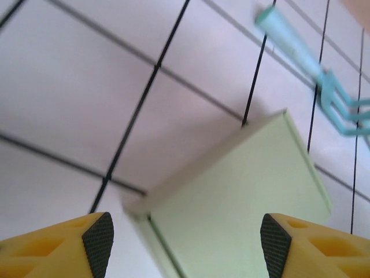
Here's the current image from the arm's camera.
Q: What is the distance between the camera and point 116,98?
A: 17.1 centimeters.
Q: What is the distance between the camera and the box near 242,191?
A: 16.0 centimeters.
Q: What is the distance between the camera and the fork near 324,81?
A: 28.9 centimeters.
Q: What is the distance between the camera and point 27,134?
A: 14.0 centimeters.
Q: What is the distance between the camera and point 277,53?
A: 27.2 centimeters.
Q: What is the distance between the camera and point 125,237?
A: 15.7 centimeters.
